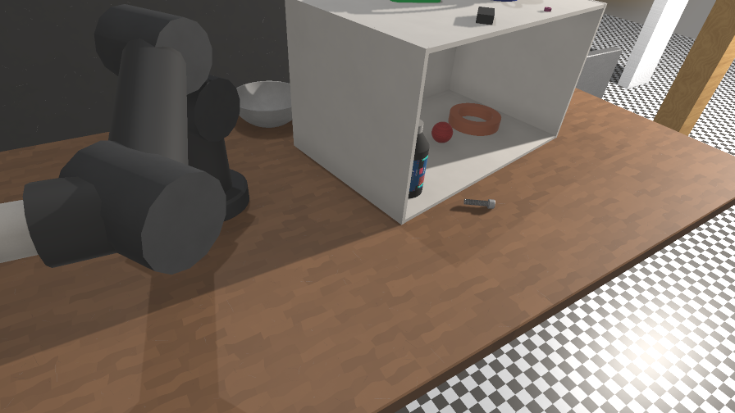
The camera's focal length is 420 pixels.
(1) How far is it from the bowl near (266, 101) over to the bolt near (481, 202)? A rough figure will do.
Solution: around 53 cm
(2) Depth estimate for the block near (485, 15), please. A rough figure will do.
Solution: around 58 cm
(3) How much farther from the camera is the bowl near (266, 101) than the bolt near (481, 202)? A rough figure will do.
Solution: around 24 cm
